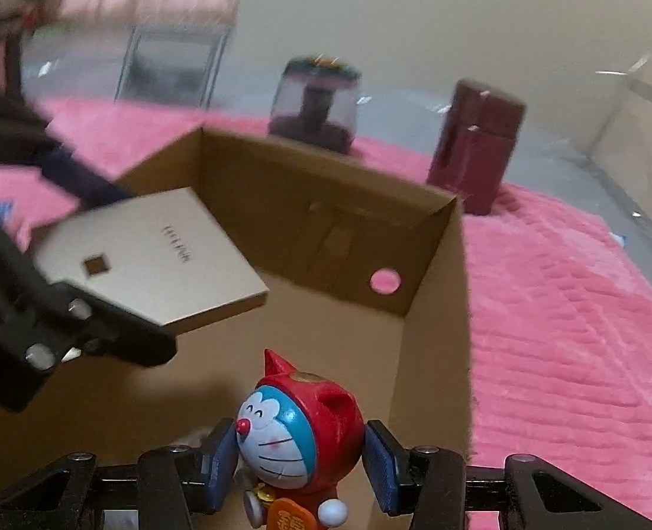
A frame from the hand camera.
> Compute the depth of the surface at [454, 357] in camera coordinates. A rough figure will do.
0.21 m
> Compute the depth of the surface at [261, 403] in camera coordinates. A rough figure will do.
0.12 m
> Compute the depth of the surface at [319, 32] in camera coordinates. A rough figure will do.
1.23 m
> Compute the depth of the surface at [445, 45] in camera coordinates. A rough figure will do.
1.20 m
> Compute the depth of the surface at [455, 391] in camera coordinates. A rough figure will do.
0.19 m
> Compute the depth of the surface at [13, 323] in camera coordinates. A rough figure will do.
0.09 m
